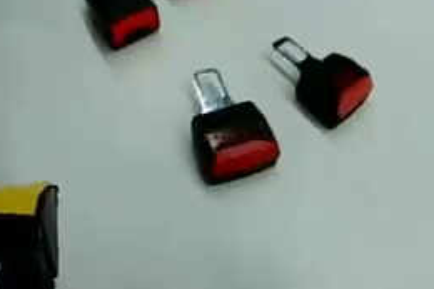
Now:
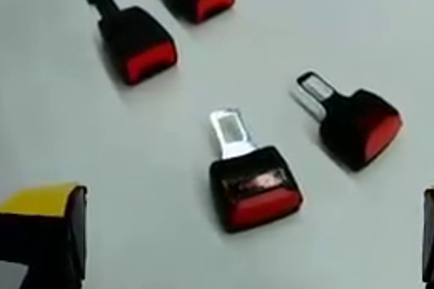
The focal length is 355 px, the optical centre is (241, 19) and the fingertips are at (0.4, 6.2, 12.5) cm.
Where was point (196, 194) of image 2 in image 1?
[177, 148]
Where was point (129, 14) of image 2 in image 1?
out of view
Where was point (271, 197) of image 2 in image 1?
[250, 149]
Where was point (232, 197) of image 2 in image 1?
[213, 149]
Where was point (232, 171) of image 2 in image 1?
[213, 124]
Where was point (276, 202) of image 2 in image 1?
[255, 155]
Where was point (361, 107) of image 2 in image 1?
[334, 69]
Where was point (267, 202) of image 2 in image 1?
[247, 154]
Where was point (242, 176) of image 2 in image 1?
[223, 129]
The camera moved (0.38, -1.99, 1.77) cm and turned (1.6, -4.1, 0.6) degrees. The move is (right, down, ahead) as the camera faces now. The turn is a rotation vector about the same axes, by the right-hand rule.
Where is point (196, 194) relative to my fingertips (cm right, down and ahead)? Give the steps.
In image 1: (177, 148)
Lens distortion: too large to triangulate
Depth by eye ≈ 21.8 cm
Right of the camera ≈ -3.0 cm
Down from the camera ≈ 11.8 cm
From the fingertips = (right, down, depth) − fingertips = (-3.0, 11.8, 21.8) − (0.4, 6.2, 12.5) = (-3.4, 5.6, 9.3) cm
Is that point where the fingertips would close? no
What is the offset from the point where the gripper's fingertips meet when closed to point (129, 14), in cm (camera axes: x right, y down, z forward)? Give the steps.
In image 1: out of view, so can't triangulate
Depth by eye ≈ 31.1 cm
Right of the camera ≈ -10.1 cm
Down from the camera ≈ -0.5 cm
From the fingertips = (right, down, depth) − fingertips = (-10.1, -0.5, 31.1) − (0.4, 6.2, 12.5) = (-10.5, -6.7, 18.6) cm
Is that point where the fingertips would close? no
